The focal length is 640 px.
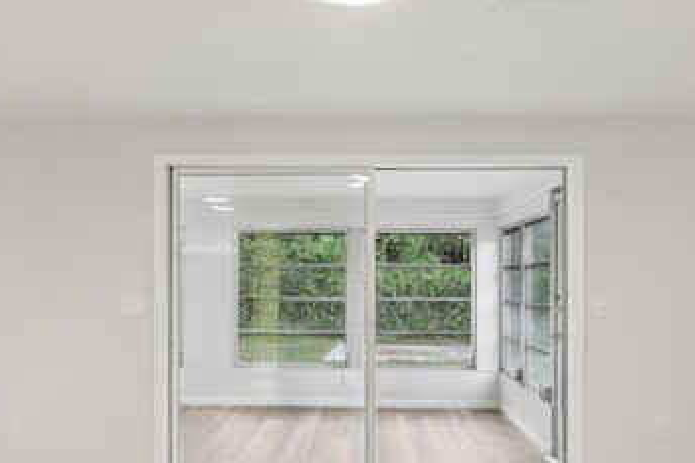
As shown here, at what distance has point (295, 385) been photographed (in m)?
4.08

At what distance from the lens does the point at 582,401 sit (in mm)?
3695

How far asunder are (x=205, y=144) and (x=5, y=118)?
1.20m

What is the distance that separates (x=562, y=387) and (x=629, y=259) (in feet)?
3.51

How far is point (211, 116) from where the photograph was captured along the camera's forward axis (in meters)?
3.84

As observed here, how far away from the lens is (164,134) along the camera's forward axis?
3.97m

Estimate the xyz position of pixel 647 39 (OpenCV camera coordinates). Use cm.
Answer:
(119, -76, 254)

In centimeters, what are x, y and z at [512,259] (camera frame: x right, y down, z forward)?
(171, 30, 655)

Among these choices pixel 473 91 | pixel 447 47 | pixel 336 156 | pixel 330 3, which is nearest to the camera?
pixel 330 3

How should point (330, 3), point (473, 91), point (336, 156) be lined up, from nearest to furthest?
1. point (330, 3)
2. point (473, 91)
3. point (336, 156)

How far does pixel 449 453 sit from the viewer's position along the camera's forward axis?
4.92 metres

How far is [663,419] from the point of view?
3679 millimetres

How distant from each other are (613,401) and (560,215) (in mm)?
1363

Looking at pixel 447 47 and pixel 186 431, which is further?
pixel 186 431

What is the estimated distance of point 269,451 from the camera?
4119 millimetres

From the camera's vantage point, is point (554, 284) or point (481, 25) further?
point (554, 284)

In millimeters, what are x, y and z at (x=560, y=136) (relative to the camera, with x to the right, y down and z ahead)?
(1280, -564, 3824)

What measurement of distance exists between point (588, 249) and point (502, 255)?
3.13m

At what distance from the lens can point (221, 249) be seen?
4.10m

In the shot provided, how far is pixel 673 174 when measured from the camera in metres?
3.77

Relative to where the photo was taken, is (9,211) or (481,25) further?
(9,211)

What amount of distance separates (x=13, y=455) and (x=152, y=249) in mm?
1533

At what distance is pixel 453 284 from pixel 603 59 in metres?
4.25
